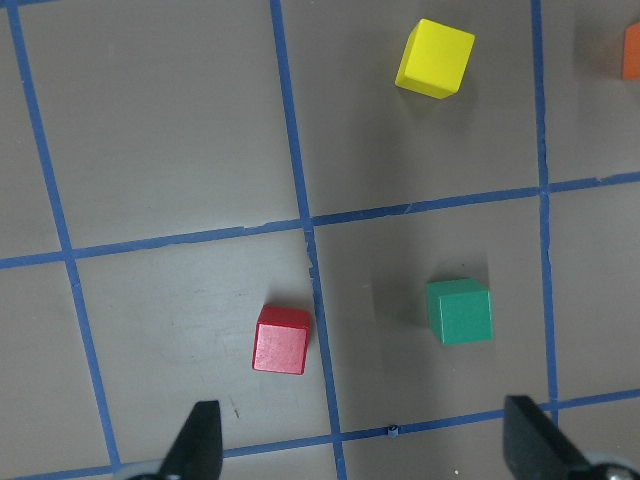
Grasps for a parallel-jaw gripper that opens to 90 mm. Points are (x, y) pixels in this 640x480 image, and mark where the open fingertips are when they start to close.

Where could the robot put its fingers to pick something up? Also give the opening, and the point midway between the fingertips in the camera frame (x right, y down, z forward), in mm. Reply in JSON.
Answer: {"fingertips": [[392, 52], [466, 74]], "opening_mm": 71, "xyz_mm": [97, -162, 421]}

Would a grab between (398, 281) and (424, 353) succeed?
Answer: No

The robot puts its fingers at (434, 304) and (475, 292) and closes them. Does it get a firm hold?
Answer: No

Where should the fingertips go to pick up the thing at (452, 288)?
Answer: [[454, 346], [460, 267]]

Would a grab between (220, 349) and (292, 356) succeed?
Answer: No

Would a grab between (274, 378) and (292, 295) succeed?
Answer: Yes

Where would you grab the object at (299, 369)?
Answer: [[245, 333], [317, 341]]

